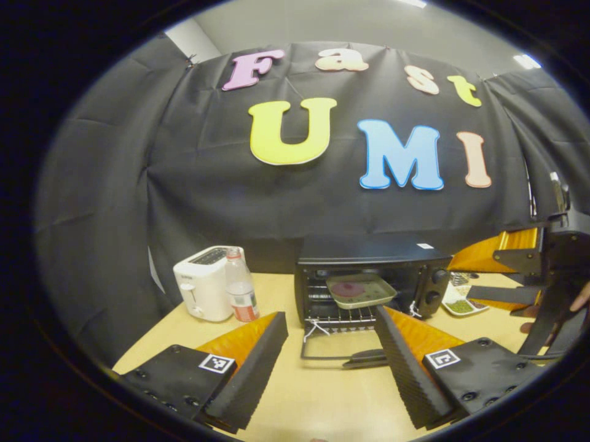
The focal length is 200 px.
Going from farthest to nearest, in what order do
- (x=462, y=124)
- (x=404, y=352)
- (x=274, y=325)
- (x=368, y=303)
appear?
(x=462, y=124)
(x=368, y=303)
(x=274, y=325)
(x=404, y=352)

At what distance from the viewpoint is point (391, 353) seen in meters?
0.080

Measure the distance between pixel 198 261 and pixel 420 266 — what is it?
53.2cm

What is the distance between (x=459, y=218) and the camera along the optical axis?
627mm

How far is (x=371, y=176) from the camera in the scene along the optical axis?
664mm

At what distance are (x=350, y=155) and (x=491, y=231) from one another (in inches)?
32.77

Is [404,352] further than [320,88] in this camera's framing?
No

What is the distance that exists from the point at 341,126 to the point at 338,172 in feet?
0.695

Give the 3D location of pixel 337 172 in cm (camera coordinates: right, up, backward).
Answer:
(14.7, 19.8, -67.6)

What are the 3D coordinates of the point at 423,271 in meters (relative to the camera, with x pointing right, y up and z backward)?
(0.268, -0.121, -0.339)

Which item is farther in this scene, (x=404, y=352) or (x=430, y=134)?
(x=430, y=134)

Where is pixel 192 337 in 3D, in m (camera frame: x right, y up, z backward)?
(-0.267, -0.315, -0.353)

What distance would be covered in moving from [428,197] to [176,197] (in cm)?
104.5

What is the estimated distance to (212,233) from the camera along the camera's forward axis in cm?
75.2

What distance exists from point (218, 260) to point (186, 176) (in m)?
0.481

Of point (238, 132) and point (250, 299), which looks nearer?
point (250, 299)

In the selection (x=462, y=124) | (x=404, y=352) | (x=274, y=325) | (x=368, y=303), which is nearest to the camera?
(x=404, y=352)

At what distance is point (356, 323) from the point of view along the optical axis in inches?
14.36

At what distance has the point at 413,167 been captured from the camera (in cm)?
64.1

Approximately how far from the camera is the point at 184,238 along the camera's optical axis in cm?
75.8

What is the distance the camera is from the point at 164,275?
0.769m

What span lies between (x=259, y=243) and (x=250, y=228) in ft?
0.246

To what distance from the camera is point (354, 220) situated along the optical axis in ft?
2.274
